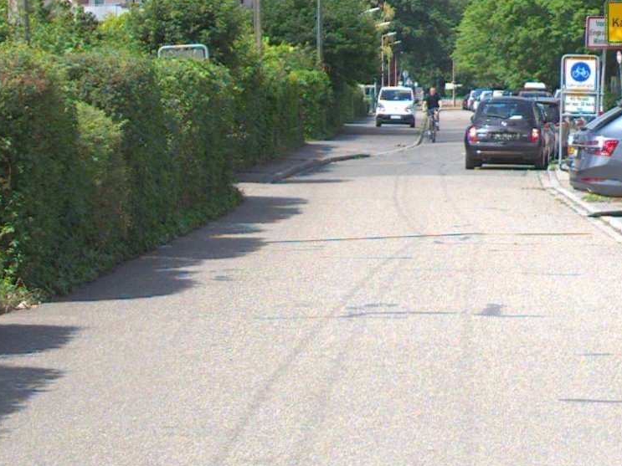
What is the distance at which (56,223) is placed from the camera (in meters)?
20.1

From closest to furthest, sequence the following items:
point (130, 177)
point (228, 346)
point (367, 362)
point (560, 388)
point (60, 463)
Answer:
point (60, 463)
point (560, 388)
point (367, 362)
point (228, 346)
point (130, 177)

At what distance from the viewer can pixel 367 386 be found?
48.0ft

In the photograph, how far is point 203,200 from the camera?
101 ft

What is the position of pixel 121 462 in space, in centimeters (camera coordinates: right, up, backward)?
(-75, -90, -1149)

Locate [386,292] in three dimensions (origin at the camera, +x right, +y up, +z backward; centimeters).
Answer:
(56, -44, -2142)

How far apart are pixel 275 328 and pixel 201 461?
648cm

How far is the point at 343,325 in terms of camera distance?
1838cm

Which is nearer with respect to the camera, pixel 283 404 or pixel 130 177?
pixel 283 404

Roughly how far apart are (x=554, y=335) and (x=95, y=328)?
9.39ft

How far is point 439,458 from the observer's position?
38.4 feet

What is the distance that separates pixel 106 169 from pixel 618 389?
8.71 metres

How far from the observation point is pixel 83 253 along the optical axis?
21474 millimetres

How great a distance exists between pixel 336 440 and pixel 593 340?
5.12m

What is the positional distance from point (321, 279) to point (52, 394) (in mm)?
8706

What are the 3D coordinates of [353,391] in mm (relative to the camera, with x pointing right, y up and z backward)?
(212, -783, -14307)

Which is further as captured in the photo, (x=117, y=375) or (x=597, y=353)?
(x=597, y=353)

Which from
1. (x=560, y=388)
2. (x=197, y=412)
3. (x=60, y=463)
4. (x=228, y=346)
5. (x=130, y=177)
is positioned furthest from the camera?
(x=130, y=177)

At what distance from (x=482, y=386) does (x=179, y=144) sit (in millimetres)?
12870

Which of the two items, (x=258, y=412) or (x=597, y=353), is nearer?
(x=258, y=412)

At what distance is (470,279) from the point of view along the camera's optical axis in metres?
22.8

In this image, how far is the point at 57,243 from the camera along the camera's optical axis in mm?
20115

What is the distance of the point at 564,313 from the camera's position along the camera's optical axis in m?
19.4
